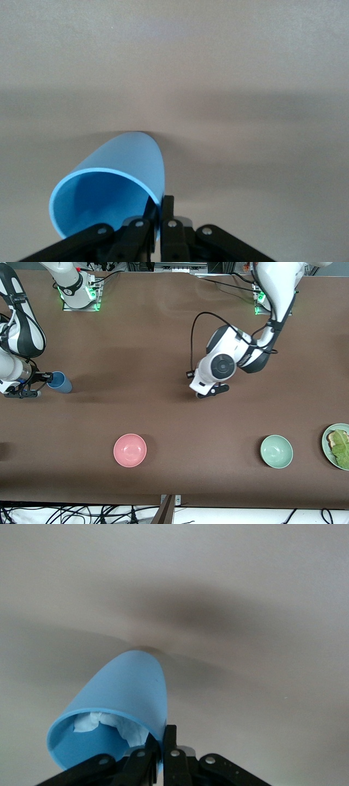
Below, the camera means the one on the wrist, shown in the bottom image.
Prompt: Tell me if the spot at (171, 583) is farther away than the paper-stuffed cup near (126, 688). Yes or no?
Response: yes

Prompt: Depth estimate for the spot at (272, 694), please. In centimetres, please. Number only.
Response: 27.5

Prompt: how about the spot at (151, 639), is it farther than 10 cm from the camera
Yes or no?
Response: yes

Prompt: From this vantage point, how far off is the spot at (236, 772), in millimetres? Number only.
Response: 99

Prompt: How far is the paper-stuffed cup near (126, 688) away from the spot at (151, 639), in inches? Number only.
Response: 4.0

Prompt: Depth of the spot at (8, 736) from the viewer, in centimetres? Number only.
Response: 31.5

